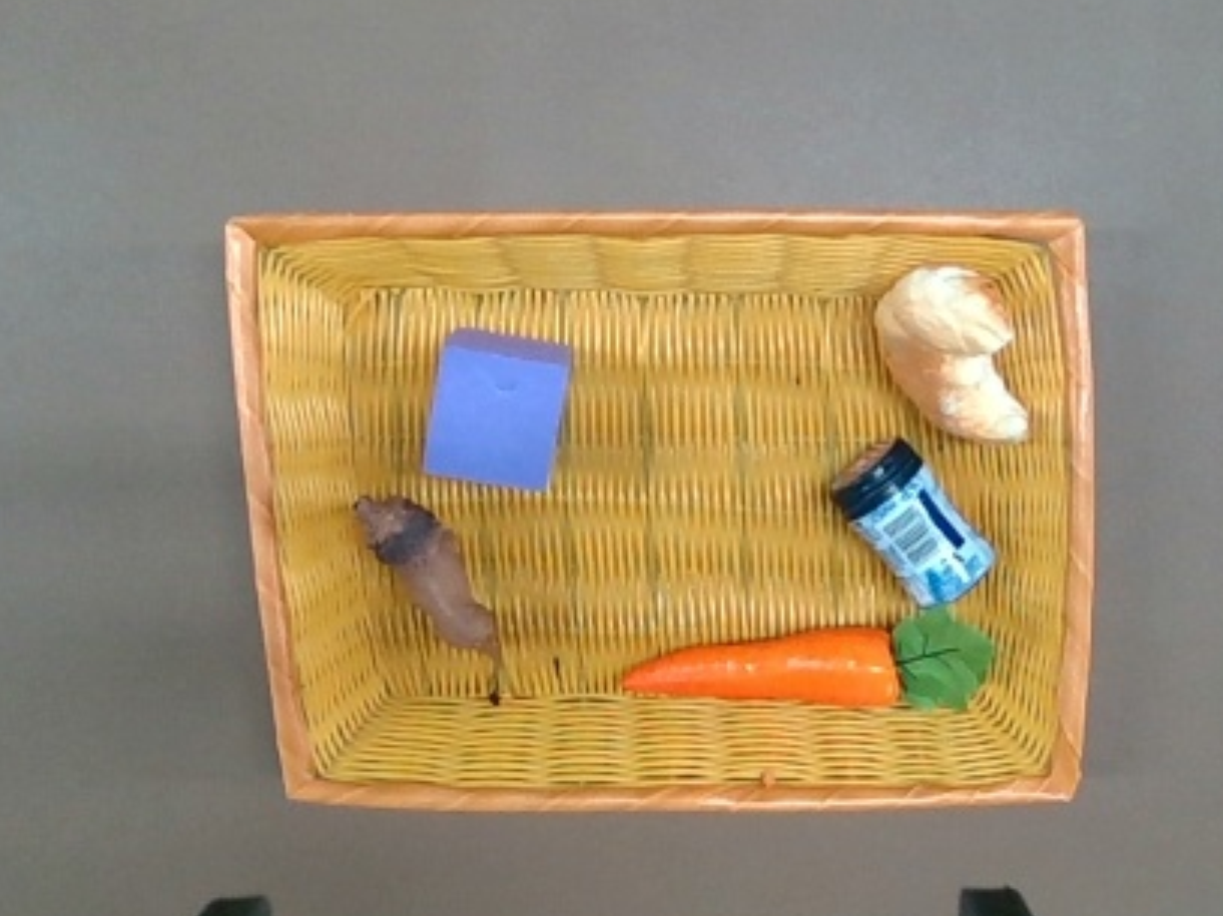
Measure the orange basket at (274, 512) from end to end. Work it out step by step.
True span ≈ 39.6 cm
Endpoints: (250, 512), (1095, 512)
Apparent span = 1095 - 250 = 845 px
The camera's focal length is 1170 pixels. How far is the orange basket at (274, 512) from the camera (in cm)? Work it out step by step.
Depth = focal length * true span / apparent span = 1170 * 39.6 / 845 = 54.8 cm
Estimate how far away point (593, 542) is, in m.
0.611
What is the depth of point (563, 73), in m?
0.579
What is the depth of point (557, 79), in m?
0.579
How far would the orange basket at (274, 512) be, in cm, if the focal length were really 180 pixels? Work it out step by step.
Depth = focal length * true span / apparent span = 180 * 39.6 / 845 = 8.4 cm
